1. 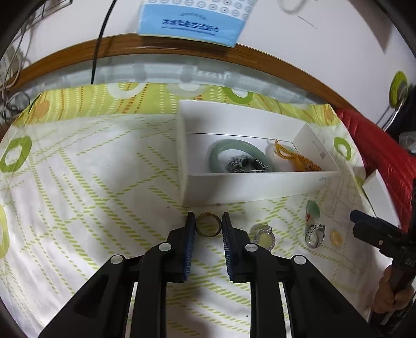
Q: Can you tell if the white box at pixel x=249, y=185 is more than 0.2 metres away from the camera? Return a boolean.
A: False
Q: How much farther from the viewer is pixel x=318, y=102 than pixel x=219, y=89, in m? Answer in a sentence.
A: The difference in camera distance, pixel x=318, y=102 minus pixel x=219, y=89, is 0.091 metres.
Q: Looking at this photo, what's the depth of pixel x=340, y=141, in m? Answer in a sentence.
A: From the look of it, pixel x=340, y=141 is 0.292 metres from the camera.
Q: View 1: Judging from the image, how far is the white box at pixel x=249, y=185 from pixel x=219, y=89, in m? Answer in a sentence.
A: The white box at pixel x=249, y=185 and pixel x=219, y=89 are 0.192 metres apart.
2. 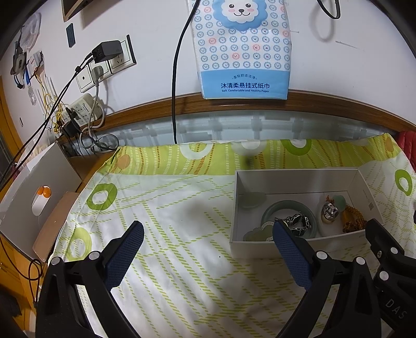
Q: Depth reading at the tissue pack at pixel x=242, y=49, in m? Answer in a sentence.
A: The tissue pack at pixel x=242, y=49 is at a depth of 0.177 metres.
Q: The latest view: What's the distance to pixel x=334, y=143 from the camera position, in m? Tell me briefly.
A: Looking through the camera, pixel x=334, y=143 is about 0.239 metres away.
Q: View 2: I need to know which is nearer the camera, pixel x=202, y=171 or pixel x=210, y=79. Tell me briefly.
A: Depth-wise, of pixel x=202, y=171 and pixel x=210, y=79, the nearer is pixel x=210, y=79.
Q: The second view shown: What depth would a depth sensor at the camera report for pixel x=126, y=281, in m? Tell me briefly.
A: Pixel x=126, y=281 sits 0.147 metres from the camera.
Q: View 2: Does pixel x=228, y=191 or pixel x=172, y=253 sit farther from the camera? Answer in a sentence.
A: Of pixel x=228, y=191 and pixel x=172, y=253, the more distant from the viewpoint is pixel x=228, y=191.
